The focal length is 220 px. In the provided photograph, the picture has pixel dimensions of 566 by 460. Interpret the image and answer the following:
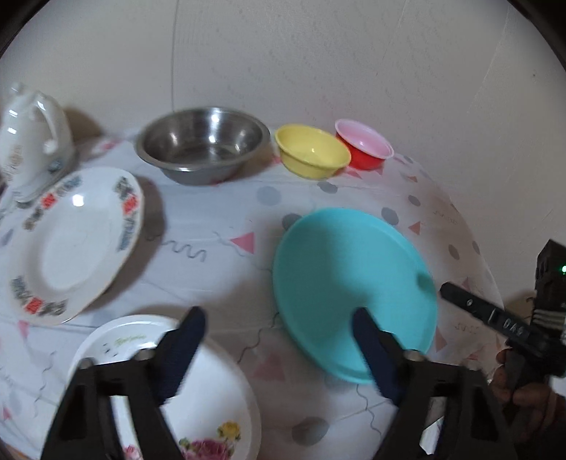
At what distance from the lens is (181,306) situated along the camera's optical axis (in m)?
0.169

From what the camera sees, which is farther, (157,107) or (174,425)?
(157,107)

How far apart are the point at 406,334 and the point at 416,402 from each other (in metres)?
0.188

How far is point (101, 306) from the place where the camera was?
145 mm

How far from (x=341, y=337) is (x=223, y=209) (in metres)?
0.182

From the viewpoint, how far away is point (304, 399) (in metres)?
0.141

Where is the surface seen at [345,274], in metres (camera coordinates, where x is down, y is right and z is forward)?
(0.046, 0.066, 0.226)

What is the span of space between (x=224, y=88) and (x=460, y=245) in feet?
1.693

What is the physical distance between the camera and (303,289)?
0.204 m

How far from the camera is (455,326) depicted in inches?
8.33

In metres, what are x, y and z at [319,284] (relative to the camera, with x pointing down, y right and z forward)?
(0.053, 0.036, 0.211)

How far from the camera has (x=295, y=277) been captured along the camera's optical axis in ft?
0.688

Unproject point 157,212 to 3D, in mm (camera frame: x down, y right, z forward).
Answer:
(-21, -140, 222)

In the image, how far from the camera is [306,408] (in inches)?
5.36

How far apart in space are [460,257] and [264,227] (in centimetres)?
34.1

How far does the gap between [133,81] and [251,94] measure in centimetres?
22.1

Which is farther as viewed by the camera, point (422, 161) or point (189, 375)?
point (422, 161)

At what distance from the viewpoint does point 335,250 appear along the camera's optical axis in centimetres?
24.2

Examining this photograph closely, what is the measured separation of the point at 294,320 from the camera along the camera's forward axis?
0.589 ft

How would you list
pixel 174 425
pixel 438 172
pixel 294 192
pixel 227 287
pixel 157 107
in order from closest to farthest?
pixel 174 425 → pixel 227 287 → pixel 294 192 → pixel 157 107 → pixel 438 172

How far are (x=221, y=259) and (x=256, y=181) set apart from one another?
4.85 inches

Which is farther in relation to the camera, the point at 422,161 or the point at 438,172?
the point at 438,172

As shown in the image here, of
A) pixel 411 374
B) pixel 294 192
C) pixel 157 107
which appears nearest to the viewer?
pixel 411 374
